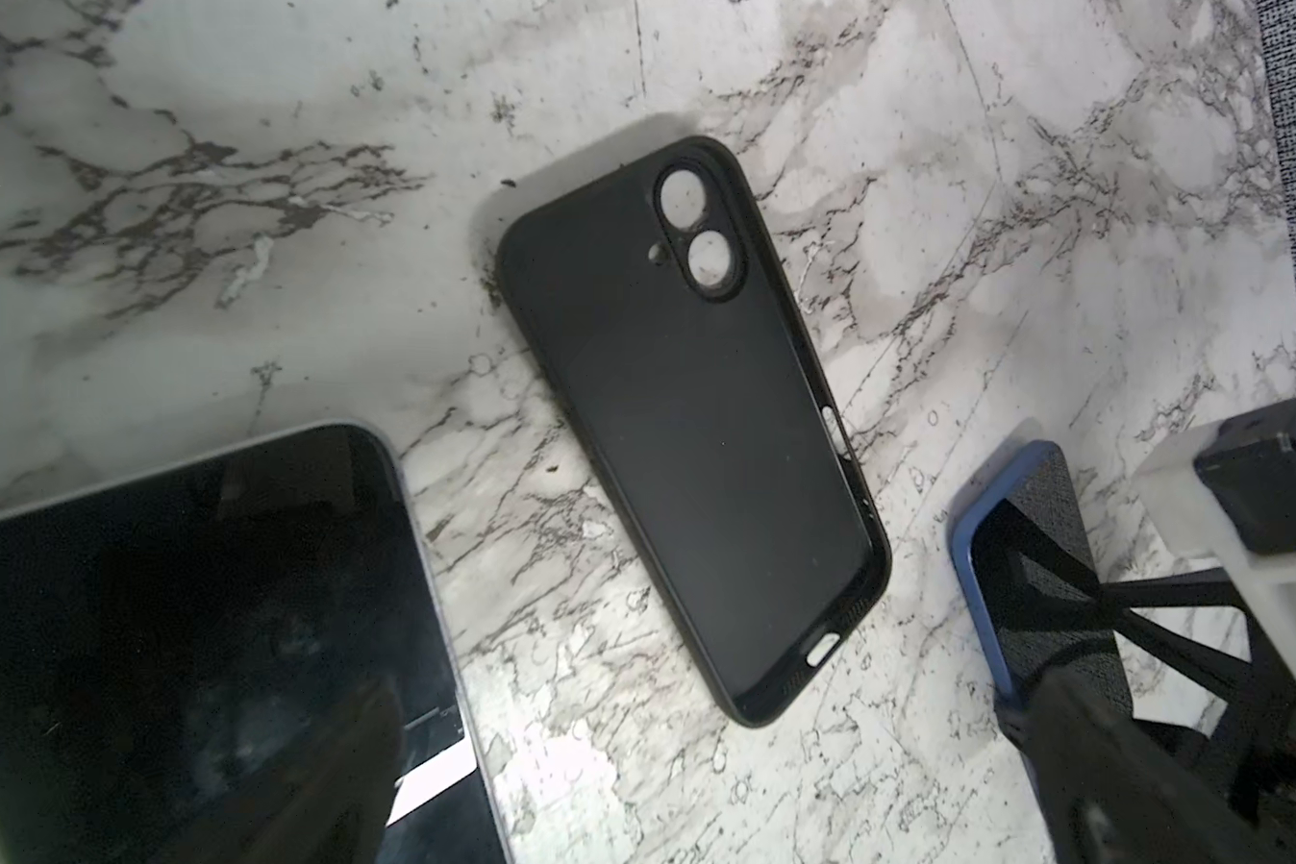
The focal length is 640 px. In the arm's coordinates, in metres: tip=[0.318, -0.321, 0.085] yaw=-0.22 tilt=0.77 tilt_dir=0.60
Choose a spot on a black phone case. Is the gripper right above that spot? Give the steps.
Black phone case: pixel (688, 382)
Where the gripper would land: (528, 583)
Error right in the picture ≈ 0.046 m
Error up in the picture ≈ 0.046 m
Picture right, in the arm's axes = (cos(yaw), sin(yaw)) = (cos(-0.22), sin(-0.22)) = (0.976, -0.218)
Picture up, in the arm's axes = (-sin(yaw), cos(yaw)) = (0.218, 0.976)
Move = error right × picture right + error up × picture up = 0.046 × (0.976, -0.218) + 0.046 × (0.218, 0.976) = (0.055, 0.035) m
Target = tip + move = (0.318, -0.321) + (0.055, 0.035) = (0.373, -0.286) m
Distance to move = √(0.055² + 0.035²) = 0.065 m
Lined up (within 0.02 m)? 0.065 ≥ 0.02, so no
